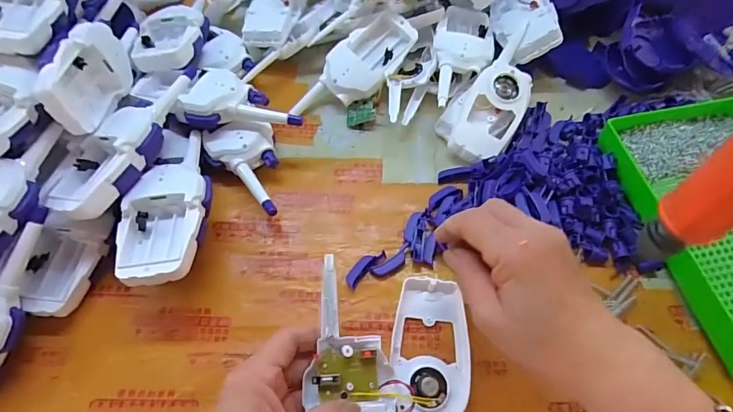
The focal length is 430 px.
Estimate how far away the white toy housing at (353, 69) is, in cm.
46.2
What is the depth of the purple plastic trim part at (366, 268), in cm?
37.0
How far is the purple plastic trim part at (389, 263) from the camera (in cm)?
37.2
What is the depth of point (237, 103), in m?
0.39
